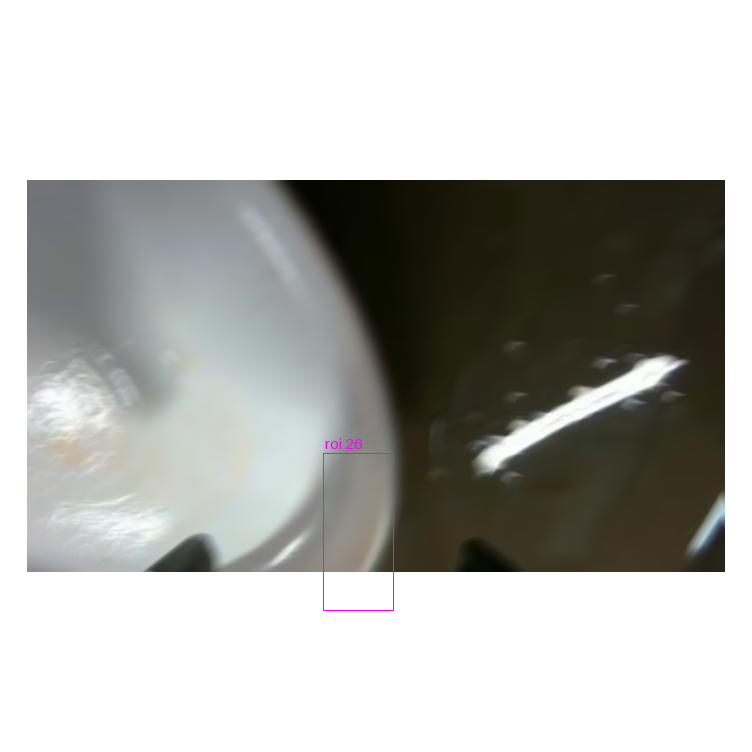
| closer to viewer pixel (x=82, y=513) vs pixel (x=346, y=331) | pixel (x=346, y=331) |
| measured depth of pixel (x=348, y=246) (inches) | 4 |
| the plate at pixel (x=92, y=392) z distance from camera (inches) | 4 |
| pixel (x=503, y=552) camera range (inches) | 5 |
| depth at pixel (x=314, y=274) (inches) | 4 |
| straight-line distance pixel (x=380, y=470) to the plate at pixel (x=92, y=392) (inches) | 3 |
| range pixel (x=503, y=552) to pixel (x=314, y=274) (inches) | 4 |
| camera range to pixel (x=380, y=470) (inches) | 5 |
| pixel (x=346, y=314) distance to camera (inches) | 4 |
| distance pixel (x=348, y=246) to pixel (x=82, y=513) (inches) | 4 |
